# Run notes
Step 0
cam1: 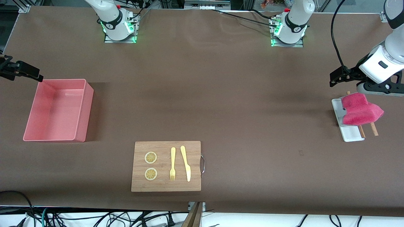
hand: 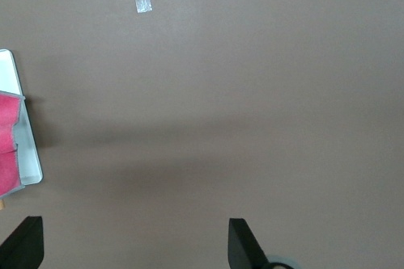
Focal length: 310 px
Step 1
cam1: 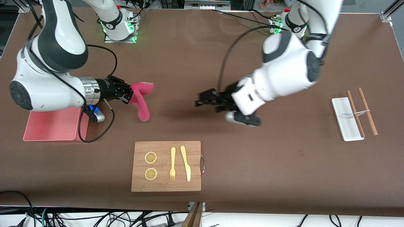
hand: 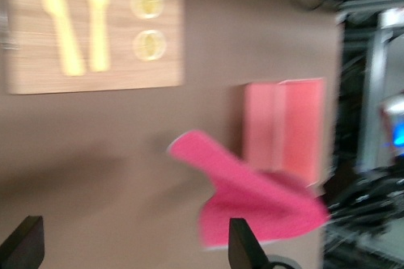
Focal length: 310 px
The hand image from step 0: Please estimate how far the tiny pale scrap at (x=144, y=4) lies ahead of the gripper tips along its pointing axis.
14.8 in.
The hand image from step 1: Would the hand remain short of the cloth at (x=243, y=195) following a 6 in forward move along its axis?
Yes.
